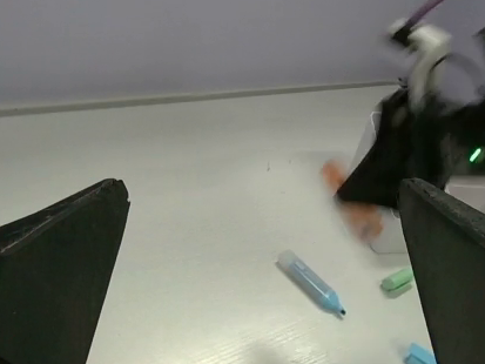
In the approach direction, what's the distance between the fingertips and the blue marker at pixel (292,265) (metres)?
approx. 0.147 m

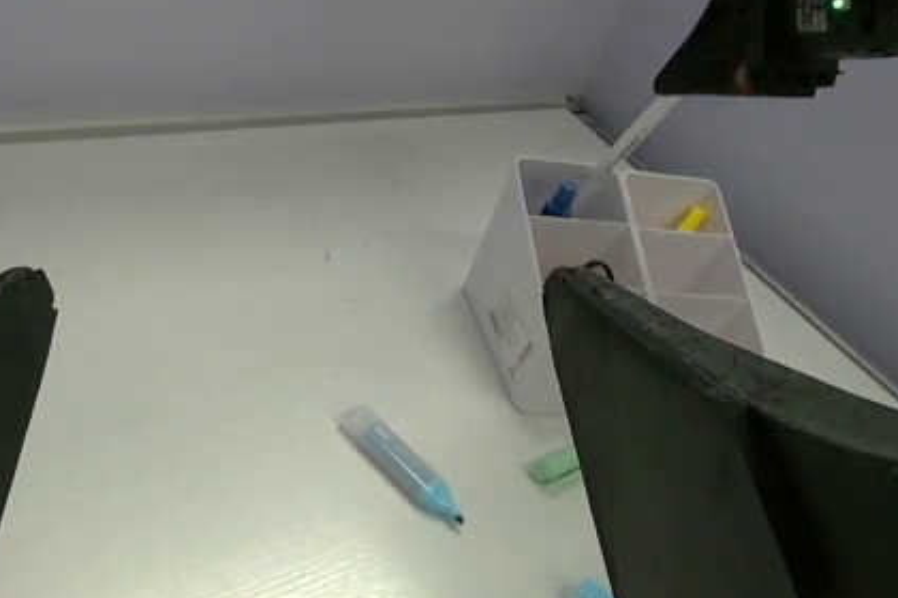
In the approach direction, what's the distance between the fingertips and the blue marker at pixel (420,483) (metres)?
approx. 0.109 m

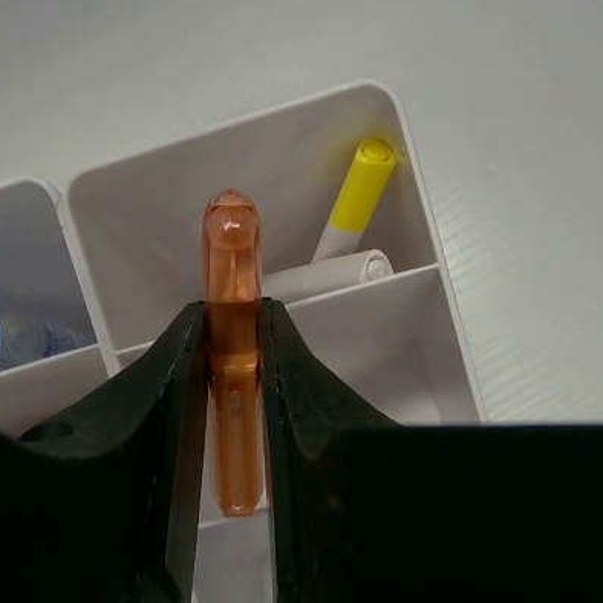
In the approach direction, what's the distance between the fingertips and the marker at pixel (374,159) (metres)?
approx. 0.049 m

